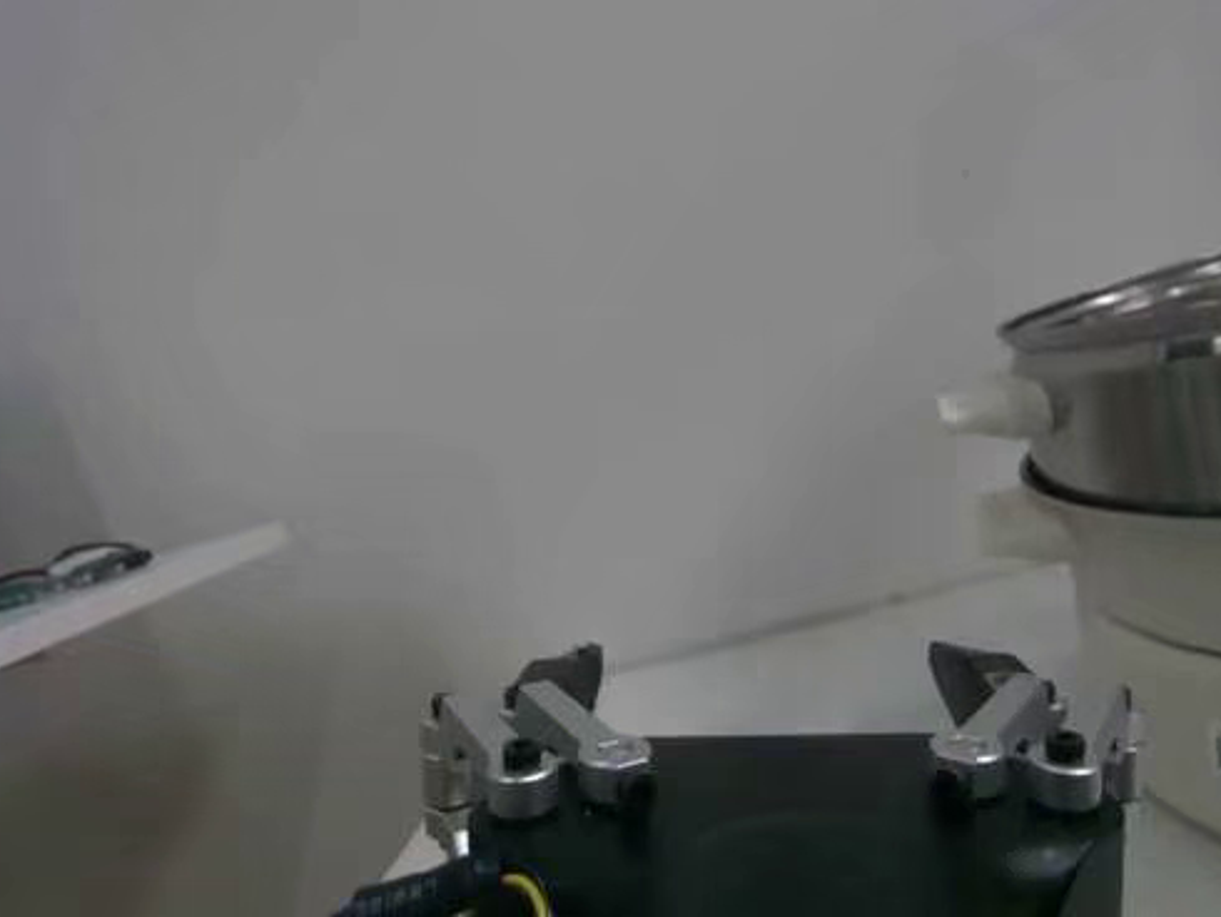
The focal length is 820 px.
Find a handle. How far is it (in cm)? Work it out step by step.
Pixel: (1002, 409)
Endpoints: (938, 406), (1050, 406)
Apparent size = 1050 - 938 = 112 px
Real size ~ 4.7 cm
Distance = focal length * real size / apparent size = 820 * 4.7 / 112 = 34.4 cm
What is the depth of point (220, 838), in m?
0.770
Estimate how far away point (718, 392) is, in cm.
67.1
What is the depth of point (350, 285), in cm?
67.4
